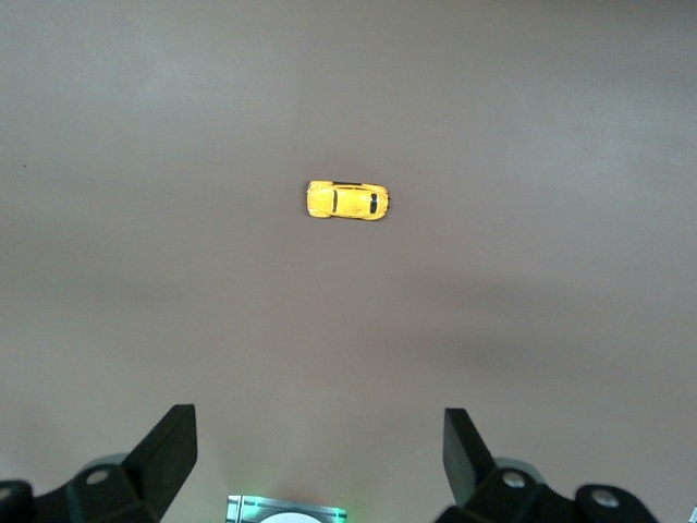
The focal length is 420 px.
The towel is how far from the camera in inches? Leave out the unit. towel not visible
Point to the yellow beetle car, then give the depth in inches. (346, 201), 21.1 inches
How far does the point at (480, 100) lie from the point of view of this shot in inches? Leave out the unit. 21.3
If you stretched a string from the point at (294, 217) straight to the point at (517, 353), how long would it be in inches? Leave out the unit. 15.0
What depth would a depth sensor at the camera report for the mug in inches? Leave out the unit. no mug visible
